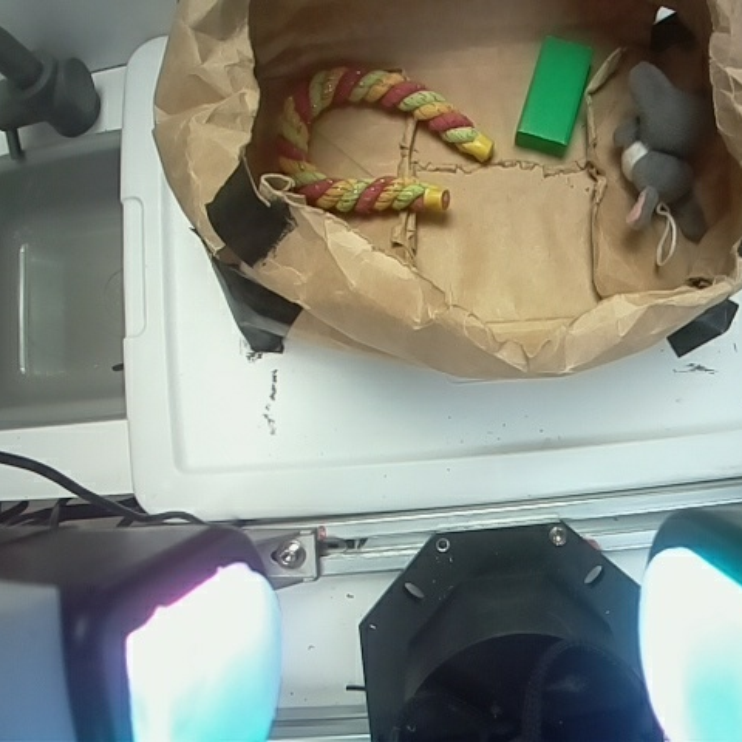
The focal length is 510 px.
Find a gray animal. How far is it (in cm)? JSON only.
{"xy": [663, 132], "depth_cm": 25.1}
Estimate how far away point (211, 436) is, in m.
0.286
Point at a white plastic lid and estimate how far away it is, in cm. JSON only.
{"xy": [483, 425], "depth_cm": 28.5}
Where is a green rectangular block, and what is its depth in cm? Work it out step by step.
Position in the image: (552, 96)
Edge pixels: (538, 151), (571, 41)
Size in pixels = √((571 - 538)² + (151 - 41)²) = 115 px
Physical size ≈ 6.6 cm
Depth = focal length × physical size / size in pixels = 510 × 6.6 / 115 = 29.3 cm
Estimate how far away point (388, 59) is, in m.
0.292
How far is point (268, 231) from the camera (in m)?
0.175
